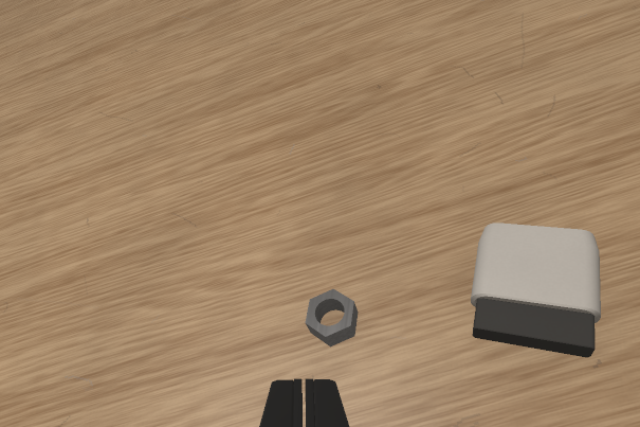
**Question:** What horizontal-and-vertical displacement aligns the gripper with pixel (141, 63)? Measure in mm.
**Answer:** left: 115 mm, up: 68 mm

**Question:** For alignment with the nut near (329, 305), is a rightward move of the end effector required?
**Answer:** yes

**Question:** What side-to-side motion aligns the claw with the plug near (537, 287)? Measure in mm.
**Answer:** right: 72 mm

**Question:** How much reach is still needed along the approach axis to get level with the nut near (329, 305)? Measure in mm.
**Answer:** 71 mm

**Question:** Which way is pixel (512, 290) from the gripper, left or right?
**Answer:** right

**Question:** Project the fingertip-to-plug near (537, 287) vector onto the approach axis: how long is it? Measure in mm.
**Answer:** 52 mm

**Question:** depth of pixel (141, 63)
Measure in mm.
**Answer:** 327 mm

